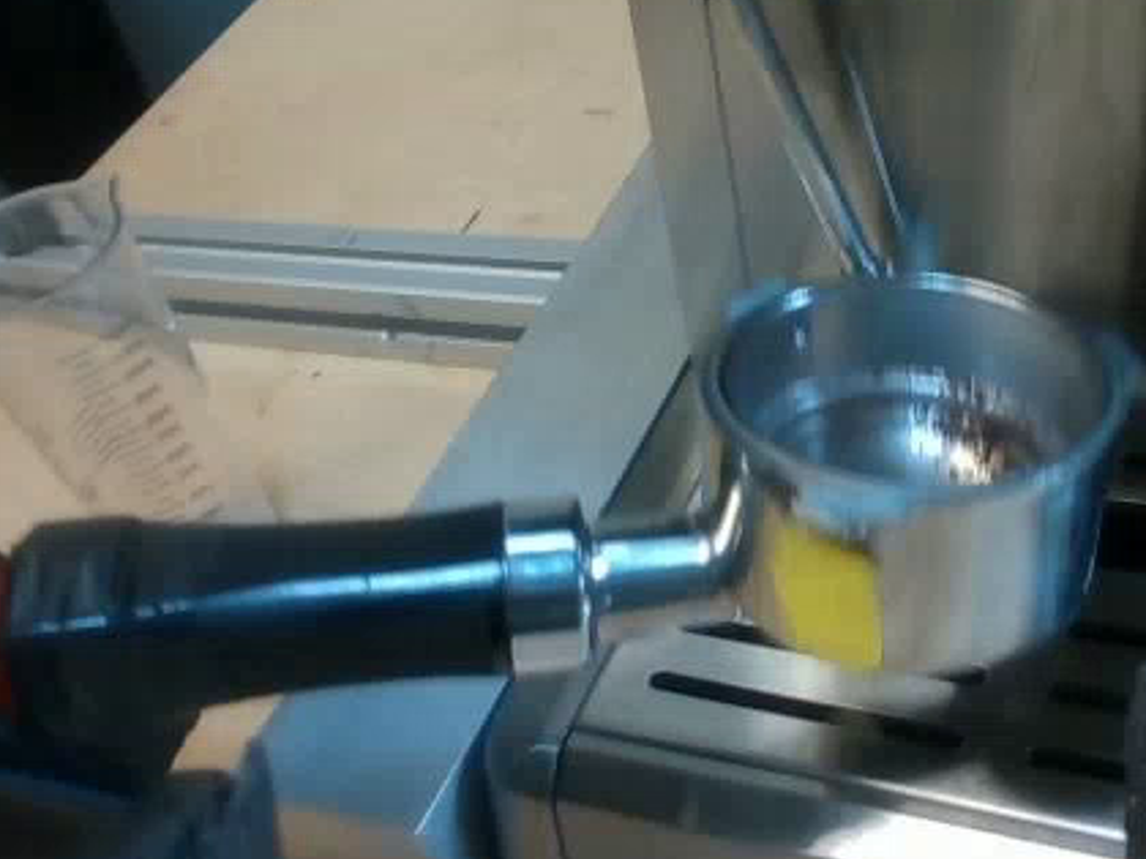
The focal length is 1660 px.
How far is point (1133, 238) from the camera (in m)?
0.341
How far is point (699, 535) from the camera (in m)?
0.265
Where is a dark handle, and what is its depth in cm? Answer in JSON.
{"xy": [135, 623], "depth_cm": 24.7}
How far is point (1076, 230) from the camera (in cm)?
34.5
